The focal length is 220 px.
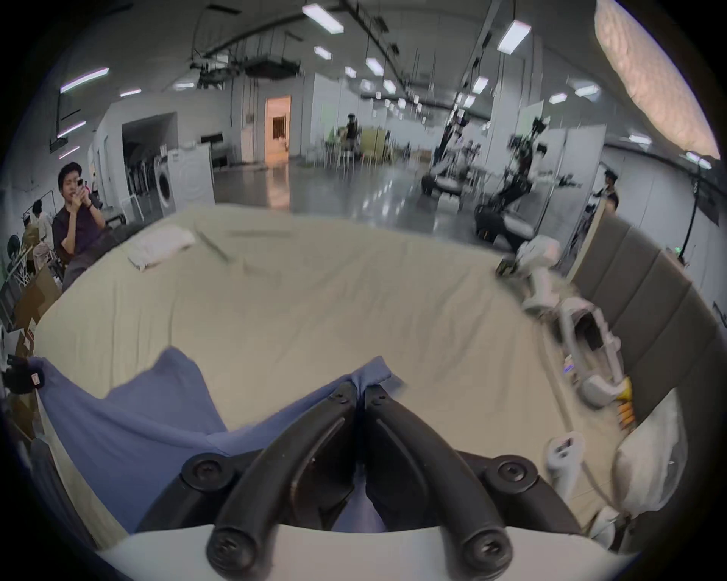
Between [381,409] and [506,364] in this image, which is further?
[506,364]

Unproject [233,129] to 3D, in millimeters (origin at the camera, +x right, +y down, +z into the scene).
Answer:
(-4059, -5034, 4598)

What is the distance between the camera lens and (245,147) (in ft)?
16.825

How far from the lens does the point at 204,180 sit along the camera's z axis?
71.54 inches

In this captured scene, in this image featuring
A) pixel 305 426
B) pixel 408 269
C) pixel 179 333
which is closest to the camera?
pixel 305 426

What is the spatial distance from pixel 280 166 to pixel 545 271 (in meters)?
5.985

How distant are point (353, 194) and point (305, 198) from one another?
67.8 cm

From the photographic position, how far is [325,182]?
132.69 inches

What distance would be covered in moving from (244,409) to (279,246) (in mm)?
434

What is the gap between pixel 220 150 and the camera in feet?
15.568

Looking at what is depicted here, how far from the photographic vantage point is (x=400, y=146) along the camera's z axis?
206.01 inches

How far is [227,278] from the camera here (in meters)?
0.422

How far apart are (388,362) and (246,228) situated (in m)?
0.622

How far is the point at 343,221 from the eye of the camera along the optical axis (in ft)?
2.387

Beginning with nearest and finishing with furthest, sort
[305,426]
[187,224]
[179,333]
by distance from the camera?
[305,426] → [179,333] → [187,224]

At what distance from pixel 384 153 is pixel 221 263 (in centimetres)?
641.5

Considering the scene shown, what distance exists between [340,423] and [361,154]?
6781 millimetres

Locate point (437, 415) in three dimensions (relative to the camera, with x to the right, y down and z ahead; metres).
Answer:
(0.101, 0.170, 0.251)

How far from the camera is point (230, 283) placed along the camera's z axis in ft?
1.342

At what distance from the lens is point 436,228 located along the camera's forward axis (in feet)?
6.988

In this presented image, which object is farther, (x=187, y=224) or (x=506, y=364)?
(x=187, y=224)

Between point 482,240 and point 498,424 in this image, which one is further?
point 482,240

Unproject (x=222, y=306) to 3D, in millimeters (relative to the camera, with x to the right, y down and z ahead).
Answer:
(-270, 30, 356)
